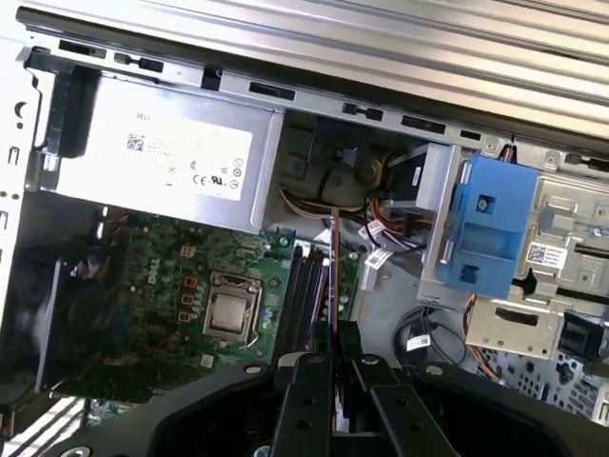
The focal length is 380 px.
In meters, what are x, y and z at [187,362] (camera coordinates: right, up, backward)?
(-0.122, -0.135, -0.390)

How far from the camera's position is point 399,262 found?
0.959 ft

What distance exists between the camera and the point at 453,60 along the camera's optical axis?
0.703 feet

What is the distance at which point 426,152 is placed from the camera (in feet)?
0.77

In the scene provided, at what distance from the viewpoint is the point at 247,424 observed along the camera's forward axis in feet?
0.34

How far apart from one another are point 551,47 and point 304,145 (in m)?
0.22

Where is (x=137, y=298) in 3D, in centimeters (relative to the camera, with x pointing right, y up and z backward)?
(-17.2, -6.7, -38.3)

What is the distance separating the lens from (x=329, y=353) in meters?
0.13

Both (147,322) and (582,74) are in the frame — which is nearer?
(582,74)

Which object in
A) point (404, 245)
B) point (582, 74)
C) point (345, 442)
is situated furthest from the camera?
point (404, 245)

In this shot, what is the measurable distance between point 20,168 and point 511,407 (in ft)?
0.86

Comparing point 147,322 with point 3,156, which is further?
point 147,322

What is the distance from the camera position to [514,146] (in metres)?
0.23

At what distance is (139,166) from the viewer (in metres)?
0.23

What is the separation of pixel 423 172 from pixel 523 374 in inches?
8.65

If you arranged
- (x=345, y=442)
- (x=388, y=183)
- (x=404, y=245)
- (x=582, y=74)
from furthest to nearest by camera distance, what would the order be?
(x=404, y=245)
(x=388, y=183)
(x=582, y=74)
(x=345, y=442)

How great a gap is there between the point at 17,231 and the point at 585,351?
0.37 meters

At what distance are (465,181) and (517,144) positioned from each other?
3.8cm

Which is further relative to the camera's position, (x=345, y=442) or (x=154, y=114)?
(x=154, y=114)

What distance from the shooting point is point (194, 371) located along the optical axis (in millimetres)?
385

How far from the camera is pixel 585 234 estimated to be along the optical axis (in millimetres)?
237

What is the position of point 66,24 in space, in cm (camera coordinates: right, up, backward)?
(-13.6, 11.9, -21.2)

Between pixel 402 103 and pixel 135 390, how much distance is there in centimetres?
32.2
